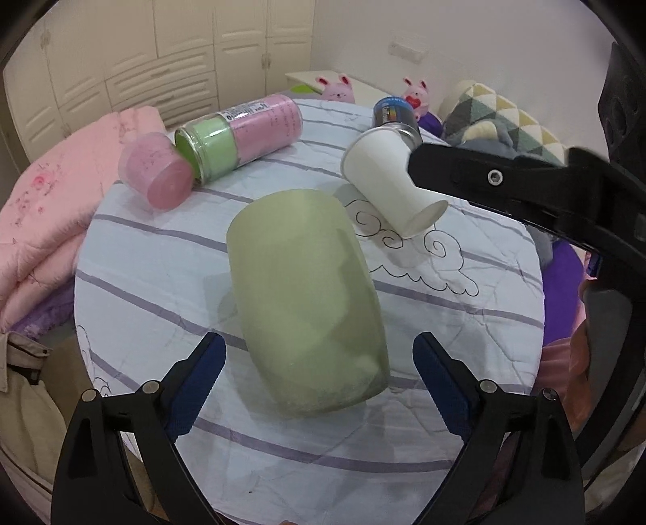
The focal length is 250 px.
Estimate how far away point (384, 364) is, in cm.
11.4
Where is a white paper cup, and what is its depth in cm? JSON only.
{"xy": [375, 161], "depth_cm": 19.4}
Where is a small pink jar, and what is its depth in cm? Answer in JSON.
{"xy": [151, 166], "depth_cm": 17.5}
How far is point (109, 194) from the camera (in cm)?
21.8
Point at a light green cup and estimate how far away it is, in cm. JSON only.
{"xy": [303, 288], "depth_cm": 11.0}
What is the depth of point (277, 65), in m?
1.472
